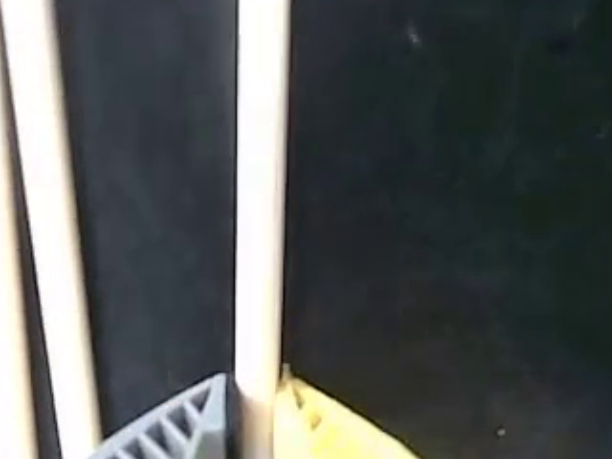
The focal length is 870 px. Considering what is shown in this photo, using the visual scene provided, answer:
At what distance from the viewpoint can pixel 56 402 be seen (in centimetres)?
13.1

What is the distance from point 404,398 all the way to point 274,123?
0.04 metres

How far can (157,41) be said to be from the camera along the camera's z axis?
0.11m

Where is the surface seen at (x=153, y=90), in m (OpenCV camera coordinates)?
(-0.020, -0.018, 0.113)

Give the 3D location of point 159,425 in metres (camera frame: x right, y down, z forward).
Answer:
(-0.020, 0.026, 0.116)

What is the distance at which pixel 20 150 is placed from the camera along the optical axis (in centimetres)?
11.9

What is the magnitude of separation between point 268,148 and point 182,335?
3.1 cm

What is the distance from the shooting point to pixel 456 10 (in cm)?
10.5

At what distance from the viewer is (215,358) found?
0.13 metres

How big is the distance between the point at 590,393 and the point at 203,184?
0.06 m

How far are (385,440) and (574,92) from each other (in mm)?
50

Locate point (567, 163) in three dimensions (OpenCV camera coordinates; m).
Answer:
(0.033, -0.008, 0.111)

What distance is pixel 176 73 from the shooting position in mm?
112

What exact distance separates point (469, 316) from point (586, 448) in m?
0.03

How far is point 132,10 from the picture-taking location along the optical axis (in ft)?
0.36

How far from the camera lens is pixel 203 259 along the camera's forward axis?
122 mm

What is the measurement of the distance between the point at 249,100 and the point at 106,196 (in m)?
0.02

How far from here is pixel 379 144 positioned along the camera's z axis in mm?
112
